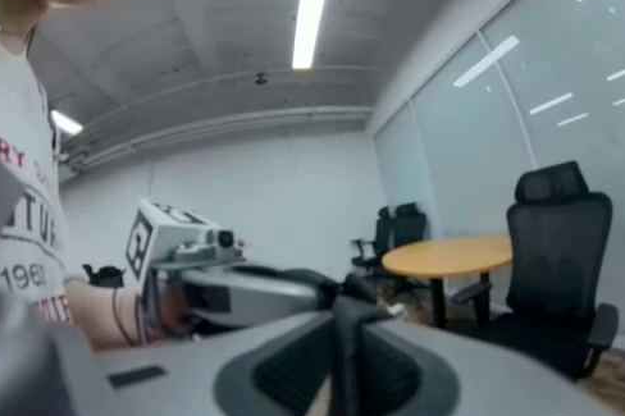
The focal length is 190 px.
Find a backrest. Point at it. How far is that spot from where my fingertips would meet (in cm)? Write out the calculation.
Where the fingertips would meet: at (327, 311), depth: about 10.7 cm
Backrest: at (410, 224), depth: about 222.8 cm
Forward = object depth - fingertip depth = 222.8 - 10.7 = 212.1 cm
Right of the fingertips: about 85.5 cm
Down from the fingertips: about -0.6 cm
Distance = sqrt(forward^2 + right^2 + down^2) = sqrt(212.1^2 + 85.5^2 + (-0.6)^2) = 228.7 cm
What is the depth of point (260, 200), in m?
2.730
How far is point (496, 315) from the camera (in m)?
1.348
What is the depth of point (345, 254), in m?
2.964
